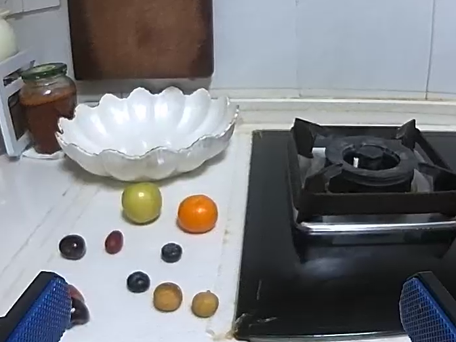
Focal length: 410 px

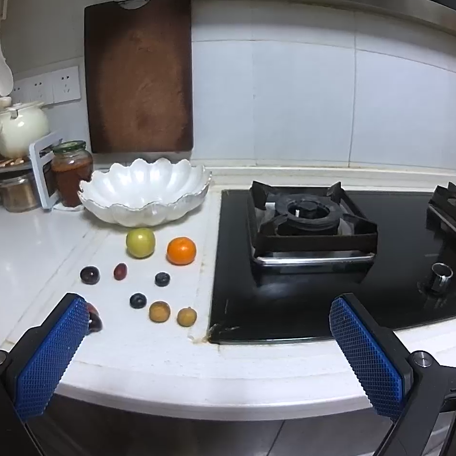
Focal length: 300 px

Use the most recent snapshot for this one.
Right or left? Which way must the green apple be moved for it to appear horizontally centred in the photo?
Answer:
right
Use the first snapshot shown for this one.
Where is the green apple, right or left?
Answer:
left
